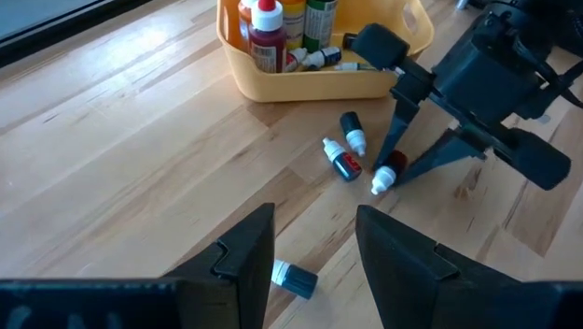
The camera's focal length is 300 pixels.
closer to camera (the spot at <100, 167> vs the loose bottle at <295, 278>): the loose bottle at <295, 278>
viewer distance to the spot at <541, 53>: 20.3cm
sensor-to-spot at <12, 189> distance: 27.4cm
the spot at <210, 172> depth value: 29.1cm
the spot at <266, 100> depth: 33.3cm
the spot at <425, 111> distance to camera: 34.4cm
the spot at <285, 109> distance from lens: 33.7cm
